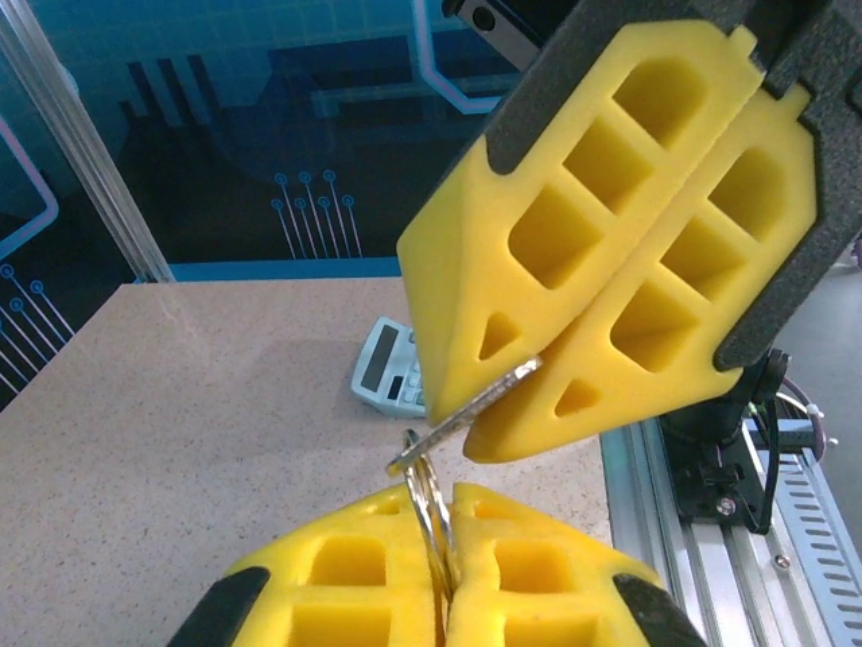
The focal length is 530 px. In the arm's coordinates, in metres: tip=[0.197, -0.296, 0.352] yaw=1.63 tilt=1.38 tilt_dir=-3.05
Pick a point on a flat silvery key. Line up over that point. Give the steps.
Flat silvery key: pixel (465, 413)
Spot straight below the gripper: (438, 515)
Gap right in the picture: about 0.008 m
Gap up in the picture: about -0.004 m
Picture right, in the arm's axes = (cos(yaw), sin(yaw)) = (cos(1.63), sin(1.63)) = (-0.059, 0.998)
Picture up, in the arm's axes = (-sin(yaw), cos(yaw)) = (-0.998, -0.059)
Move = gap right * picture right + gap up * picture up = 0.008 * (-0.059, 0.998) + (-0.004) * (-0.998, -0.059) = (0.004, 0.008) m
Goal = tip + move = (0.197, -0.296) + (0.004, 0.008) = (0.201, -0.288) m
Length of the move = sqrt(0.004^2 + 0.008^2) = 0.009 m
Already lined up (within 0.02 m)? 0.009 < 0.02, so yes
